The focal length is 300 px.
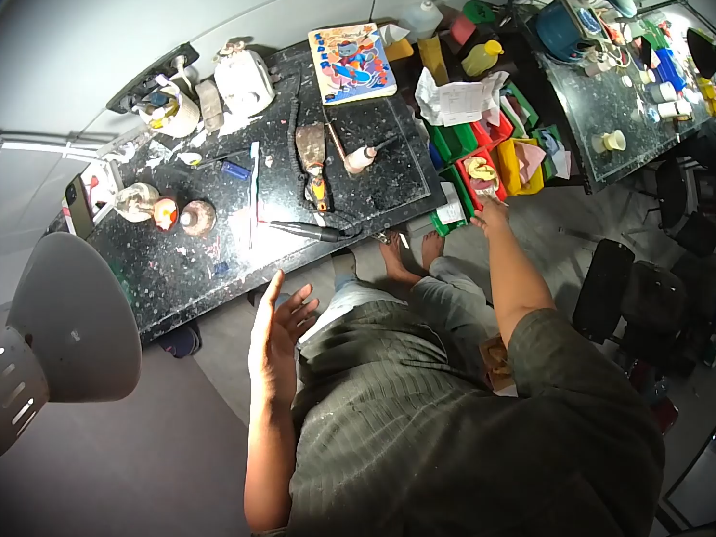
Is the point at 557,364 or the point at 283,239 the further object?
the point at 283,239

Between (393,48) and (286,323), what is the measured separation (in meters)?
0.704

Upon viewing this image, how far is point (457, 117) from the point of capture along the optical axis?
65.5 cm

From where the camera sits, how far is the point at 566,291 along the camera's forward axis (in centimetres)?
150.5

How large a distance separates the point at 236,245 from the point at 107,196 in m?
0.352

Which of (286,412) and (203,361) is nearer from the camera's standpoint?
(286,412)

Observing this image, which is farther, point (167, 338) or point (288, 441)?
point (167, 338)

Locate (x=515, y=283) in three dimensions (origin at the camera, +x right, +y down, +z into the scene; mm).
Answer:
(261, 24, 443)

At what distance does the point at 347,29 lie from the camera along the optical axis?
515 mm

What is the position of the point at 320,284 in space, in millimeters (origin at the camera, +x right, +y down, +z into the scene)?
(-169, 73, 1316)

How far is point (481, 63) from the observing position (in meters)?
0.590

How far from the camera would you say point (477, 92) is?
1.852 feet

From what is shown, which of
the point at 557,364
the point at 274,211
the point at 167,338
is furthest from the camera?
the point at 167,338

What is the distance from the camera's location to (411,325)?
50.1 cm

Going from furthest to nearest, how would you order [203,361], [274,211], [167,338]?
[203,361], [167,338], [274,211]

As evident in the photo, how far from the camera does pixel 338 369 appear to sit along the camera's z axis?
0.403 metres

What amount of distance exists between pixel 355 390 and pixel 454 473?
18.1 cm

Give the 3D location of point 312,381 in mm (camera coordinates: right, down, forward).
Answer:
(-66, 162, 405)

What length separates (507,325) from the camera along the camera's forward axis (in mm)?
407

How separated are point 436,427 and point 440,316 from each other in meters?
0.677

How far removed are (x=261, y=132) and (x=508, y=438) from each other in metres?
0.663

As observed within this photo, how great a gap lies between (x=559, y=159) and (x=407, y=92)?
1.616 ft

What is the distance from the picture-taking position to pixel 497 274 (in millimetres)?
498
